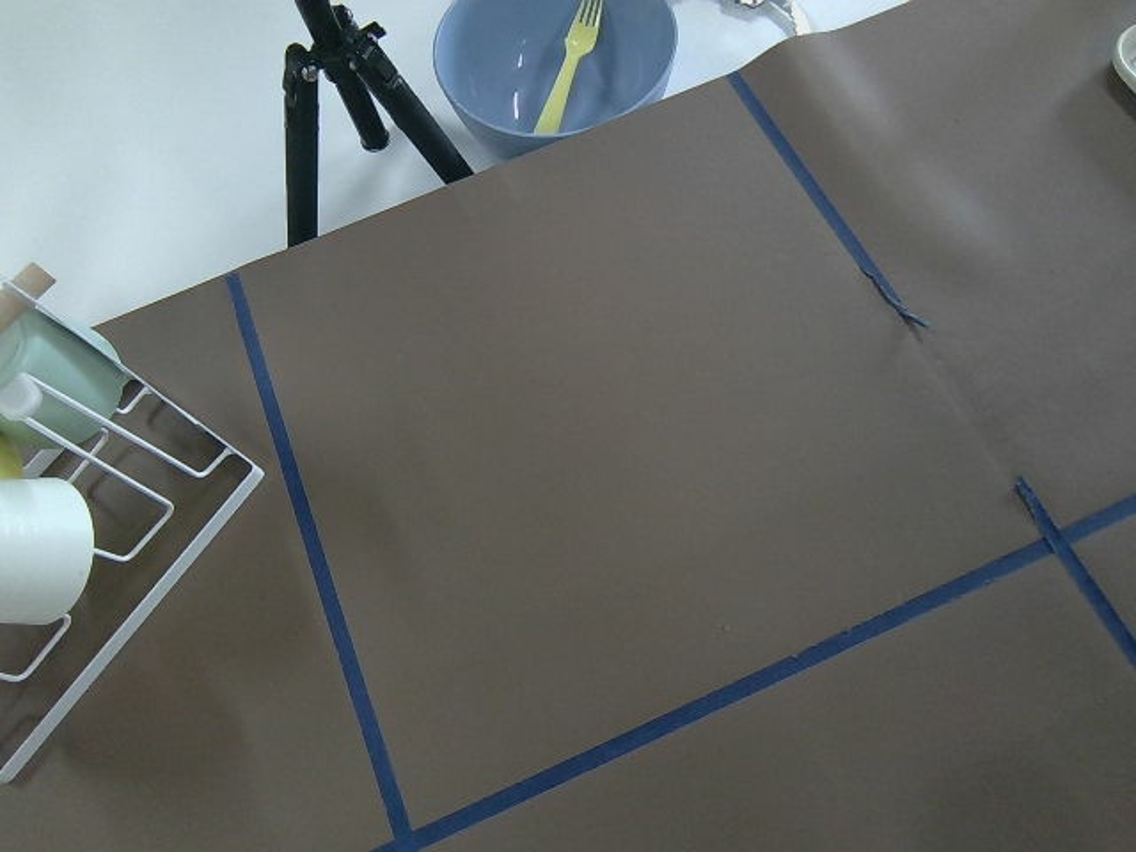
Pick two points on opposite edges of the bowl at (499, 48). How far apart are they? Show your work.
True size: about 17.9 cm
Edges: (439, 78), (666, 78)
Size in the image = 666 - 439 = 227 px
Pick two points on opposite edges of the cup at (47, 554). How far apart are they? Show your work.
True size: about 7.2 cm
Edges: (47, 480), (47, 623)
Size in the image = 623 - 480 = 143 px
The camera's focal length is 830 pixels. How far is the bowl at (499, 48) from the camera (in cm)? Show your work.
Distance from the camera = focal length * true size / size in the image = 830 * 17.9 / 227 = 65.4 cm
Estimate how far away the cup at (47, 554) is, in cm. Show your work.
Distance from the camera = focal length * true size / size in the image = 830 * 7.2 / 143 = 41.8 cm
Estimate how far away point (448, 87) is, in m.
0.638
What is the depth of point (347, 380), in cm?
54.7
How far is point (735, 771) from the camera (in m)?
0.441
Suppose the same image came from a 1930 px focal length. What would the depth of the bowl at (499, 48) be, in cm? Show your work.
Distance from the camera = focal length * true size / size in the image = 1930 * 17.9 / 227 = 152.2 cm
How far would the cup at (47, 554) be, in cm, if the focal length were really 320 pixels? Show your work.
Distance from the camera = focal length * true size / size in the image = 320 * 7.2 / 143 = 16.1 cm
